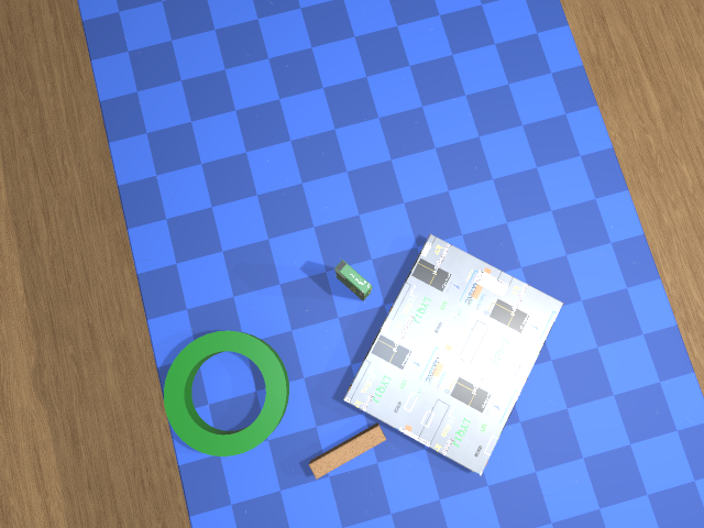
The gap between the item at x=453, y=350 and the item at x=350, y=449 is 5 mm.
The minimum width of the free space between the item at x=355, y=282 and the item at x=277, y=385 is 93 mm.
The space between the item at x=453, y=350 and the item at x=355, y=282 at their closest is 25 mm.
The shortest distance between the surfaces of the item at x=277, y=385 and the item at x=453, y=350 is 53 mm.
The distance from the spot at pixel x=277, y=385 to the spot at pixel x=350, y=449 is 89 mm.
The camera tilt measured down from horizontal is 81 deg.
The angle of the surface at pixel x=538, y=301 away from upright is 90 deg.
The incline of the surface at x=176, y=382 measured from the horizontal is 0 deg.
